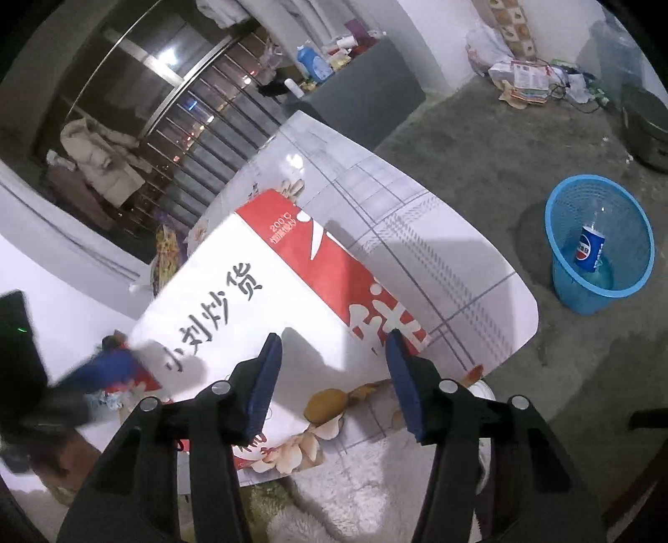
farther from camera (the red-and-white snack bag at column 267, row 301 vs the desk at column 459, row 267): The desk
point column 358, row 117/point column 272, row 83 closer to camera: Point column 358, row 117
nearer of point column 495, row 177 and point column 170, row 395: Point column 170, row 395
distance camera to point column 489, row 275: 14 centimeters
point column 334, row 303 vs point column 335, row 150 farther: Point column 335, row 150
